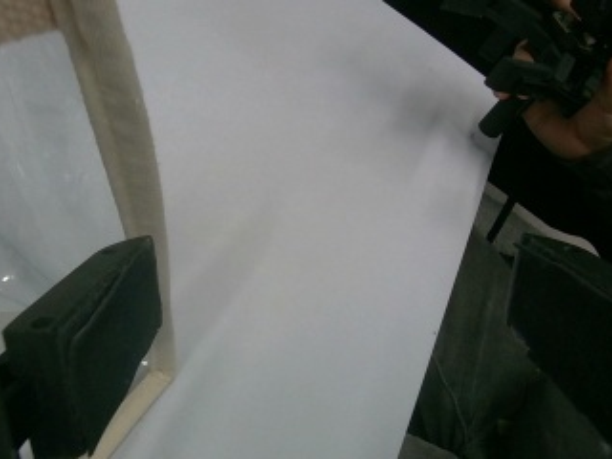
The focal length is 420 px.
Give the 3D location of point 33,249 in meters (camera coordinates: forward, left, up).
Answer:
(0.196, 0.132, -0.010)

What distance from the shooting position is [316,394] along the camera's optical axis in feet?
0.71

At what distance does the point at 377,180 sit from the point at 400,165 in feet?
0.13

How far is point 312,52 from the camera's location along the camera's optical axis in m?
0.40

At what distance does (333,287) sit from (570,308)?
188mm

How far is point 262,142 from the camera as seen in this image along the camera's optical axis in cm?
30.5

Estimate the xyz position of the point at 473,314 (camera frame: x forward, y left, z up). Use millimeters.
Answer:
(471, -188, -96)

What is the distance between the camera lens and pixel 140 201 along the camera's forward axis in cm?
9.4

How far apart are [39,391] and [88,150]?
0.21m

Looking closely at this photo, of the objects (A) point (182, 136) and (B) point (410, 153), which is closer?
(A) point (182, 136)

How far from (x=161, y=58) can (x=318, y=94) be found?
13.5 centimetres

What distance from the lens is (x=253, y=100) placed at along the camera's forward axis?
32.6cm

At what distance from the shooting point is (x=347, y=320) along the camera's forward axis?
0.826 ft

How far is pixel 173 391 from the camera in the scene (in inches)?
7.39

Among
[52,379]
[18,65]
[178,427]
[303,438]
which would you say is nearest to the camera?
[52,379]

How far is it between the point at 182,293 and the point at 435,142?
0.29m

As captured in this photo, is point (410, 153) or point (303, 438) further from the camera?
point (410, 153)

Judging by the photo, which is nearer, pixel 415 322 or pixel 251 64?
pixel 415 322

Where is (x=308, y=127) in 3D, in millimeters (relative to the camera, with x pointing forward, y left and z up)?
(338, -2, 83)

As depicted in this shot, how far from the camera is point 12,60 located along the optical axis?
0.815 feet

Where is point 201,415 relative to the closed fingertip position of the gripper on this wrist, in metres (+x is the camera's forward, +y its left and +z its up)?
(0.074, 0.054, -0.078)

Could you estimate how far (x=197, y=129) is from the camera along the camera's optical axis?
0.935 ft

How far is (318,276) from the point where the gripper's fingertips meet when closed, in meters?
0.15

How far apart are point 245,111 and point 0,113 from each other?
0.16 metres

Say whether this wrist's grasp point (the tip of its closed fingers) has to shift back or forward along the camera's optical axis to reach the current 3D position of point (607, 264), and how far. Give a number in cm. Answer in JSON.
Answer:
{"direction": "back", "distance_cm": 3.4}

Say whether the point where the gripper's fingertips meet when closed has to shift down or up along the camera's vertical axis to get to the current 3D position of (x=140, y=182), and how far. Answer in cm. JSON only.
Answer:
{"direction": "up", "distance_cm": 1.9}

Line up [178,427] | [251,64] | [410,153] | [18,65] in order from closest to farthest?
[178,427]
[18,65]
[251,64]
[410,153]
